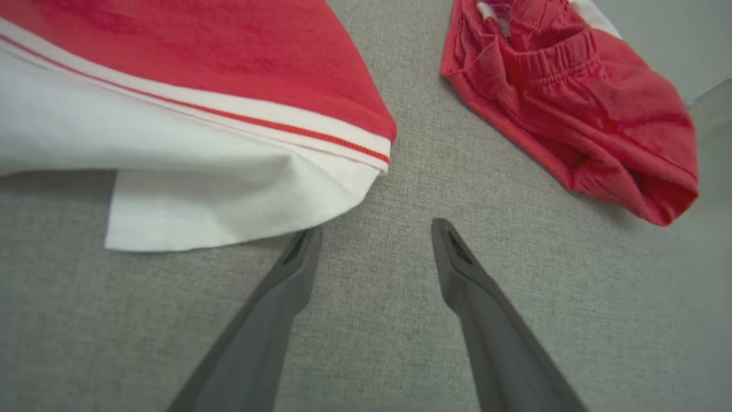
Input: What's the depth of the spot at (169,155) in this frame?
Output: 3 inches.
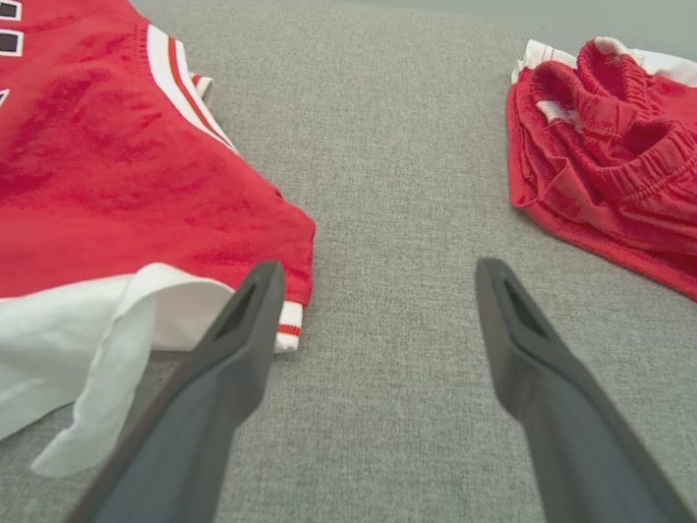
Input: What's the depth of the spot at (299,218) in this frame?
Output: 8 inches.
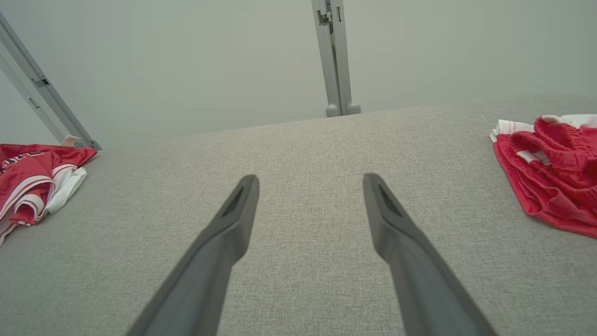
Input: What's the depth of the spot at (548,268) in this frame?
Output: 8 inches.
